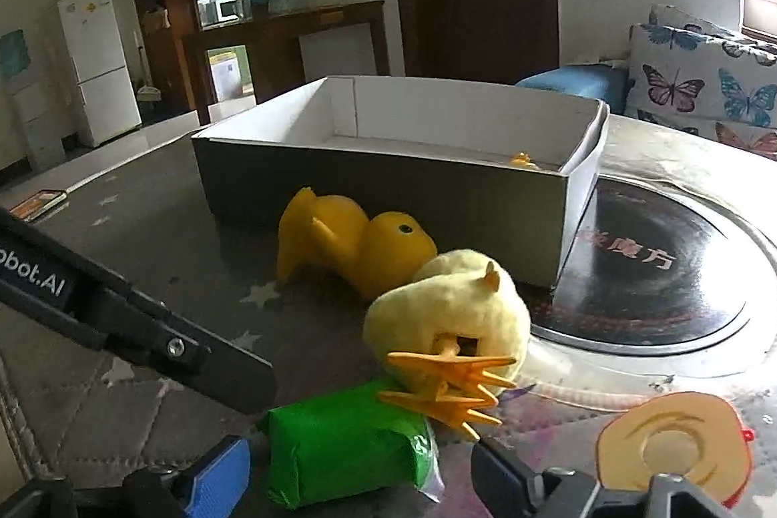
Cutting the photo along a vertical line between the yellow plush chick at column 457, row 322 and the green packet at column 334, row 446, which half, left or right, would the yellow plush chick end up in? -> right
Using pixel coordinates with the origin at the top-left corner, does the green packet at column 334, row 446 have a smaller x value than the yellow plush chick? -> yes
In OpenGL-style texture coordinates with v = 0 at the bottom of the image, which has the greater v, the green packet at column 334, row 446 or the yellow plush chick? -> the yellow plush chick
